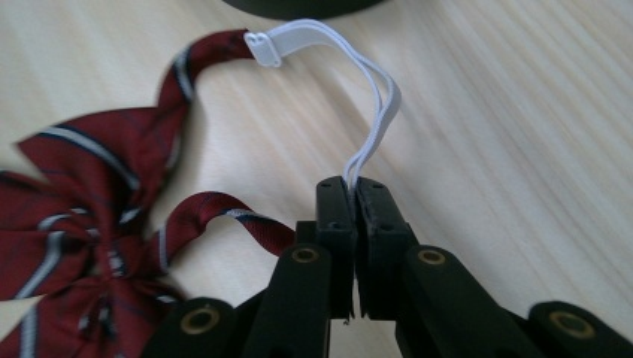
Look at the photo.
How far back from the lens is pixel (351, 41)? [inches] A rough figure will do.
Its depth is about 6 in.

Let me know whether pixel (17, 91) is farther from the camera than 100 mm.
Yes

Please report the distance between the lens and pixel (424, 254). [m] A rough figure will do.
It's roughly 0.07 m from the lens.

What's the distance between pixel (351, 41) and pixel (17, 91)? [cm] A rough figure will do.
Straight line: 17 cm.

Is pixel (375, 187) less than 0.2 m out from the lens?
Yes

